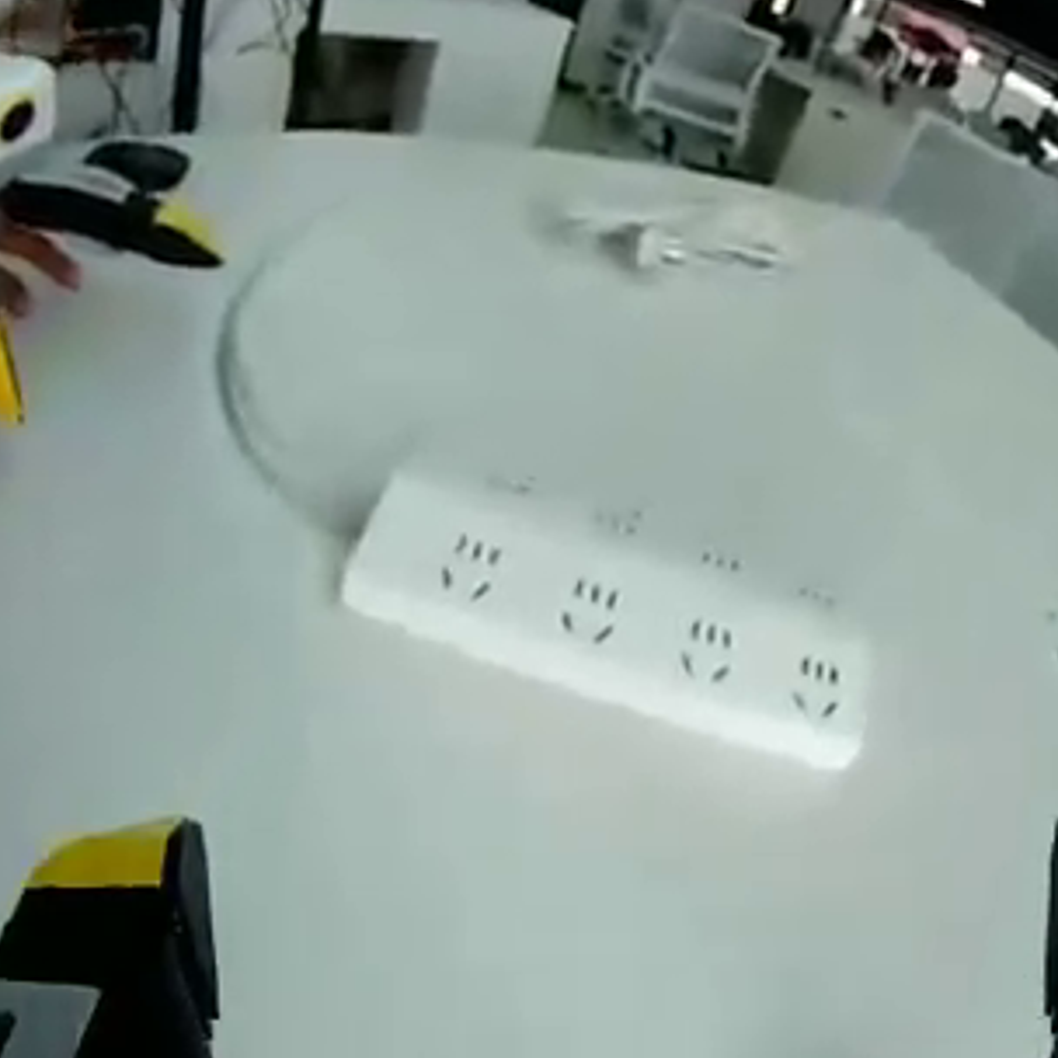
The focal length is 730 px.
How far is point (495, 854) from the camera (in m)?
0.21
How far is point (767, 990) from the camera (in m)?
0.20
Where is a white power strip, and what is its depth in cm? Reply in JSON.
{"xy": [544, 586], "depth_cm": 25.8}
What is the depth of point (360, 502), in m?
0.29
